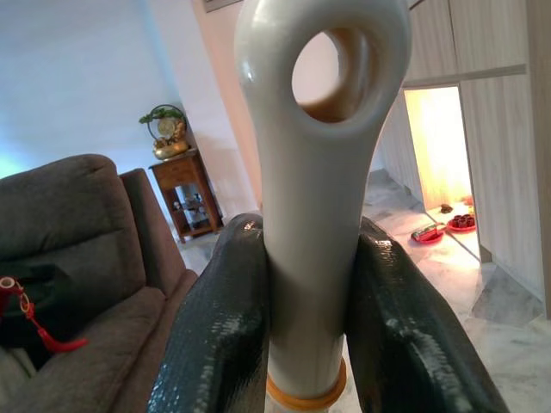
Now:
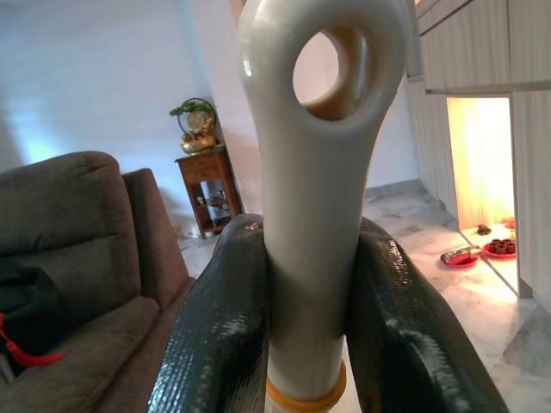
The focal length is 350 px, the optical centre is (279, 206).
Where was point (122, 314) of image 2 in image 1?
[133, 303]
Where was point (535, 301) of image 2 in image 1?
[495, 264]
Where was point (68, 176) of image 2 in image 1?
[72, 177]
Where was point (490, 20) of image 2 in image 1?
[436, 20]
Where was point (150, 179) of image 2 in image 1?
[144, 178]
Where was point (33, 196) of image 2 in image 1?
[38, 199]
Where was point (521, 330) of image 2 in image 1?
[484, 289]
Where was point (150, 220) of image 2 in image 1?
[148, 216]
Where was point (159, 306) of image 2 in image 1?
[165, 295]
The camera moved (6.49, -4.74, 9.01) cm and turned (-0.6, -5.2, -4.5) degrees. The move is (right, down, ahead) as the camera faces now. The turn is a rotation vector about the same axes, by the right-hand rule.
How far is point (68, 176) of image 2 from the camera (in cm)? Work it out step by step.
Match in image 1: (72, 177)
Lens distortion: small
Corrected for the turn = (72, 177) rotated by (0.6, 5.2, 4.5) degrees = (115, 161)
Parallax in x = 115 − 68 = 47 px
Pixels from centre = 115 − 279 = -164 px
Depth = (focal length × move right − pixels from centre × move ahead) ÷ parallax = (350 × 6.49 − (-164) × 9.01) ÷ 47 = (2271.5 − (-1477.64)) ÷ 47 = 3749.14 ÷ 47 = 79.8 cm
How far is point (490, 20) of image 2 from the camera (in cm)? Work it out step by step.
Match in image 1: (436, 20)
Lens distortion: small
Corrected for the turn = (436, 20) rotated by (0.6, 5.2, 4.5) degrees = (492, 21)
Parallax in x = 492 − 490 = 2 px, too small to triangulate
Depth by eye ≈ 111.9 cm
